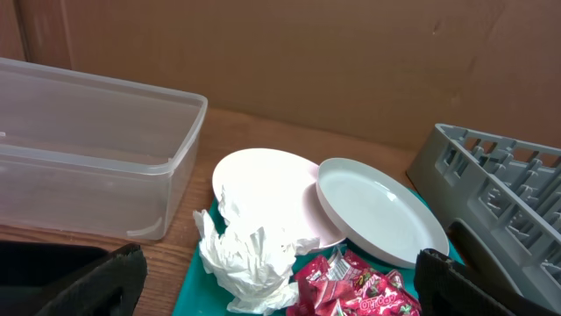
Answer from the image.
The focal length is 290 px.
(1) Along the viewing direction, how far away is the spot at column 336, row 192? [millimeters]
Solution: 389 millimeters
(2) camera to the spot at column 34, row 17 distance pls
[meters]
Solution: 0.564 meters
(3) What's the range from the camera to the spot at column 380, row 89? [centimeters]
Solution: 57.8 centimeters
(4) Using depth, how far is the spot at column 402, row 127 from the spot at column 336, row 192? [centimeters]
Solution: 31.6 centimeters
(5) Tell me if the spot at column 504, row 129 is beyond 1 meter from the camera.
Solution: No
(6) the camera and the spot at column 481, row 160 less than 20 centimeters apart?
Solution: No
